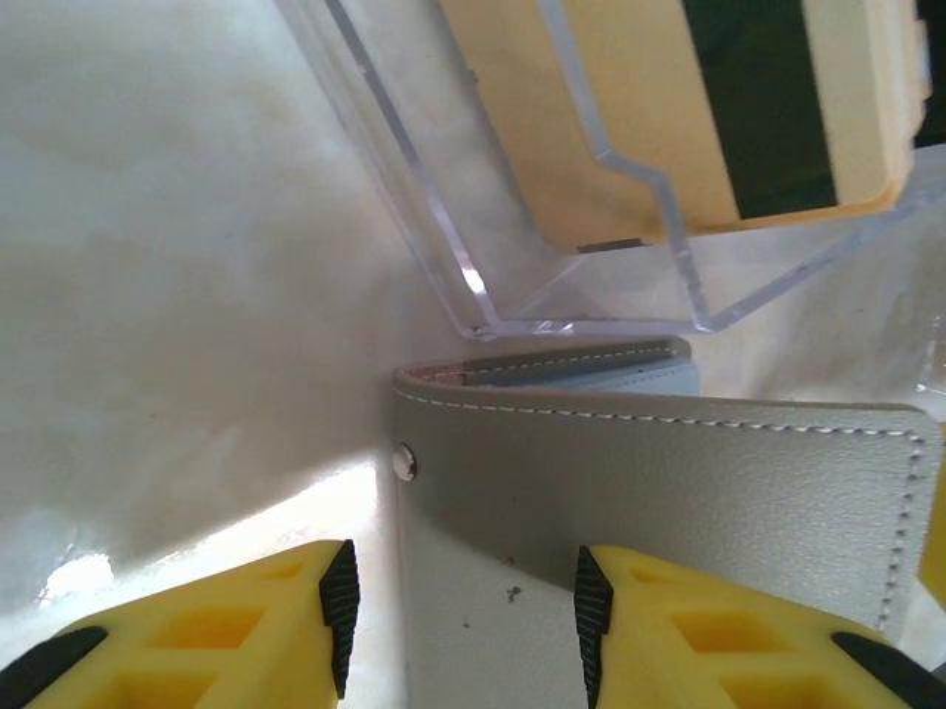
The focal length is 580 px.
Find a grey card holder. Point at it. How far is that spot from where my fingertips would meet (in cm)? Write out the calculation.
Where the fingertips would meet: at (468, 571), depth ≈ 9.4 cm
Grey card holder: at (800, 502), depth ≈ 7.8 cm
Ahead = object depth - fingertip depth = 7.8 - 9.4 = -1.6 cm
Right of the fingertips ≈ 4.5 cm
Down from the fingertips ≈ -1.5 cm
Distance = √(ahead² + right² + down²) = √((-1.6)² + 4.5² + (-1.5)²) = 5.0 cm
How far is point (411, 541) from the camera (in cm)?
11.0
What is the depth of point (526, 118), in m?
0.097
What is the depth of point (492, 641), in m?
0.102
